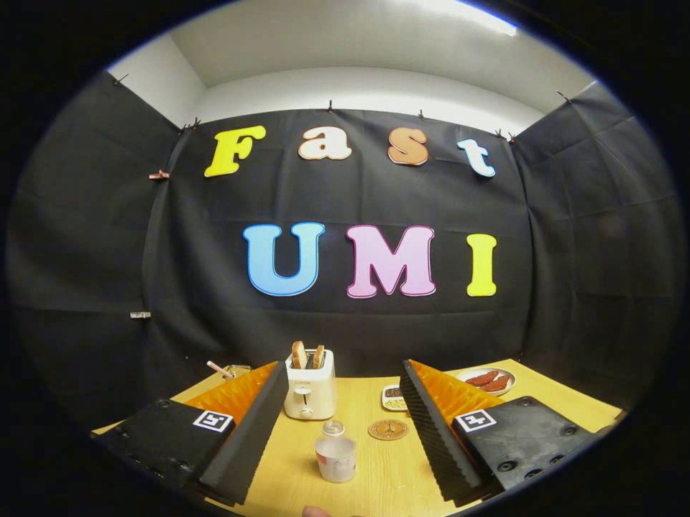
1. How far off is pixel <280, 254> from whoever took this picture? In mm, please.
813 millimetres
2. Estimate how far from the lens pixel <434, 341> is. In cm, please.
79.8 centimetres
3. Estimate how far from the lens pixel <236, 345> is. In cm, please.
74.8 centimetres
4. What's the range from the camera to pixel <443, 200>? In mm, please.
900 millimetres
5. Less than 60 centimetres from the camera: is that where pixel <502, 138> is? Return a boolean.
false
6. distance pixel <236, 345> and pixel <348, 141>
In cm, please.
106.1 centimetres
